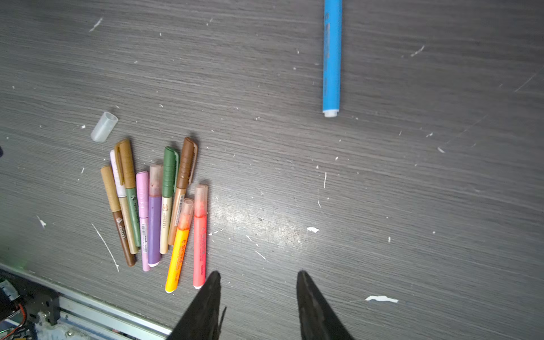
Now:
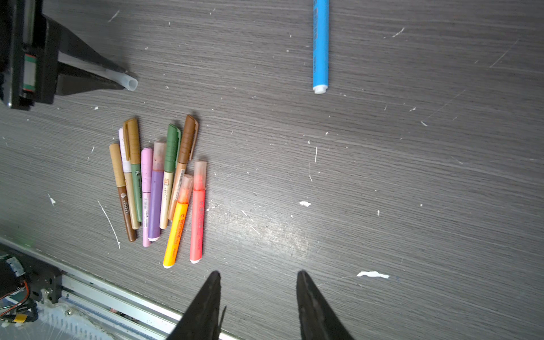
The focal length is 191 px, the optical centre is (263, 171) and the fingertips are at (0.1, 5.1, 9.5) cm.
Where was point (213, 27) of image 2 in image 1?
[211, 40]
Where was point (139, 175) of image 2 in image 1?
[135, 200]
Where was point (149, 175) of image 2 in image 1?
[145, 200]
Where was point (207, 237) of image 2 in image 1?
[211, 261]
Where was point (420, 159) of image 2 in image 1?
[435, 186]
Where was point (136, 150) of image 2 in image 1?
[131, 173]
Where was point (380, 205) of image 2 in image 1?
[392, 232]
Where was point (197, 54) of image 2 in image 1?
[193, 70]
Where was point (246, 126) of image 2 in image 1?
[250, 149]
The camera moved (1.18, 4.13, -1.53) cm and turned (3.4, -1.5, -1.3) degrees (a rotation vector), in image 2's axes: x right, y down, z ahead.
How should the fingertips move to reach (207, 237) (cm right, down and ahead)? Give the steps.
Match in image 1: (211, 261)
Lens distortion: small
With the camera's turn undone = (211, 261) rotated by (-3.4, 1.5, 1.3) degrees = (213, 273)
Shift in y = 273 - 237 = 36 px
Pixels from centre = 273 - 171 = 102 px
Depth = (focal length × move down - pixels from centre × move ahead) / shift = (191 × 4.13 - 102 × (-1.53)) / 36 = (788.83 - (-156.06)) / 36 = 944.89 / 36 = 26.2 cm
Right of the camera ≈ -7.7 cm
Down from the camera ≈ 8.5 cm
From the fingertips = (right, down, depth) - fingertips = (-7.7, 8.5, 26.2) - (0.1, 5.1, 9.5) = (-7.8, 3.4, 16.7) cm
Is that point where the fingertips would close? no
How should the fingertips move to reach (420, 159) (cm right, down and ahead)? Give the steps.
Match in image 1: (435, 186)
Lens distortion: small
With the camera's turn undone = (435, 186) rotated by (-3.4, 1.5, 1.3) degrees = (445, 202)
Shift in y = 202 - 159 = 43 px
Pixels from centre = 202 - 171 = 31 px
Depth = (focal length × move down - pixels from centre × move ahead) / shift = (191 × 4.13 - 31 × (-1.53)) / 43 = (788.83 - (-47.43)) / 43 = 836.26 / 43 = 19.4 cm
Right of the camera ≈ 16.1 cm
Down from the camera ≈ -1.2 cm
From the fingertips = (right, down, depth) - fingertips = (16.1, -1.2, 19.4) - (0.1, 5.1, 9.5) = (16.0, -6.3, 9.9) cm
Is that point where the fingertips would close? no
